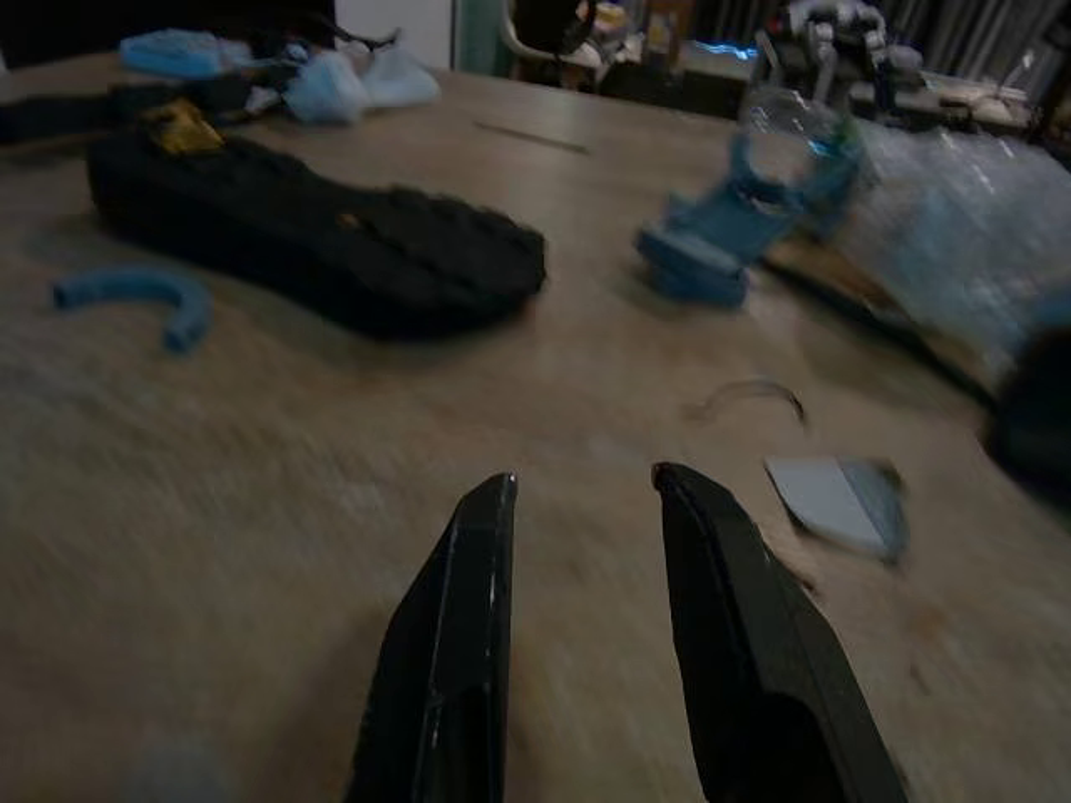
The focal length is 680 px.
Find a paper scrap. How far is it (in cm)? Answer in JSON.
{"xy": [842, 501], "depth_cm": 19.6}
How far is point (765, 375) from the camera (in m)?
0.249
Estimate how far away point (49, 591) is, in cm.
14.3
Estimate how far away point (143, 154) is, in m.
0.295
